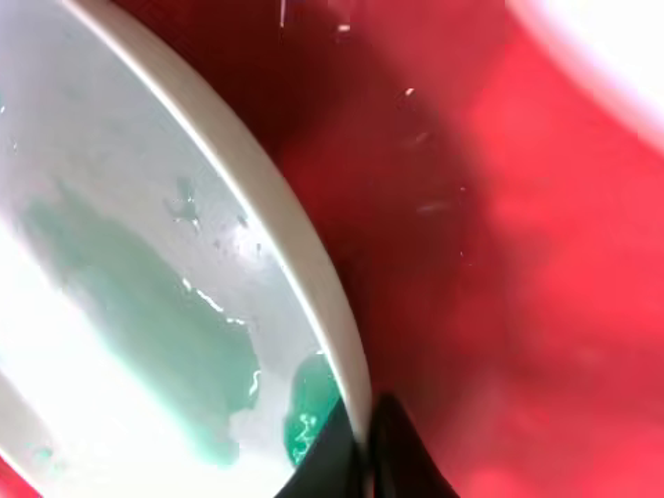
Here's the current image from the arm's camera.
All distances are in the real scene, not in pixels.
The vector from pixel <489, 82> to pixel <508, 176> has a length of 1.8 centimetres.
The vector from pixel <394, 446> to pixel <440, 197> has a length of 4.9 centimetres.
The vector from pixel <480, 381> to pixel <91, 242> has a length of 11.5 centimetres.
